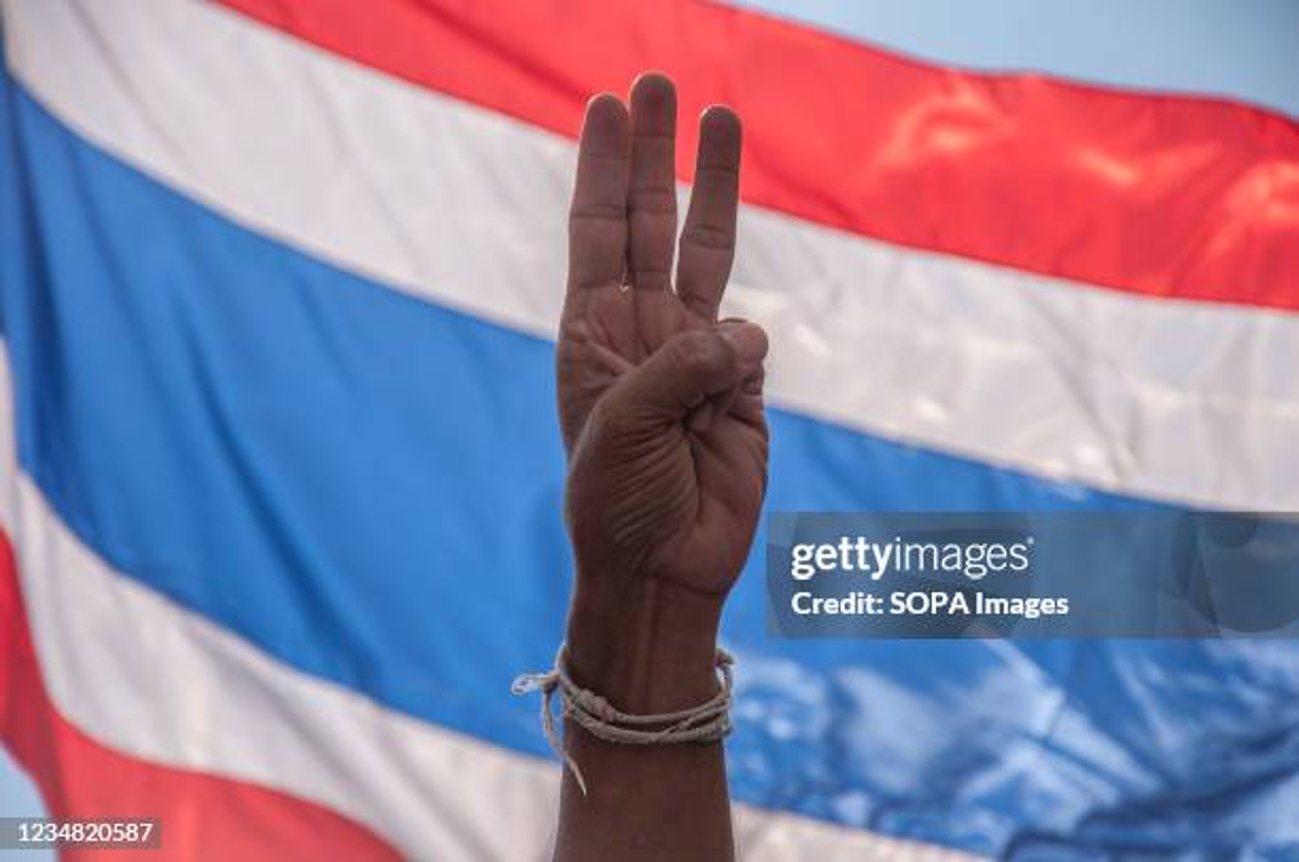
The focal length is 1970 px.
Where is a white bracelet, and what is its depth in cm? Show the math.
Position in the image: (625, 722)
Edge pixels: (510, 688), (729, 718)
Size in the image = √((729 - 510)² + (718 - 688)²) = 221 px
True size ≈ 7.6 cm
Depth = focal length × true size / size in the image = 1970 × 7.6 / 221 = 67.7 cm
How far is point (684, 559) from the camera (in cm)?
68.8
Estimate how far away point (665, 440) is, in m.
0.675
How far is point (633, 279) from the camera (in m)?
0.726
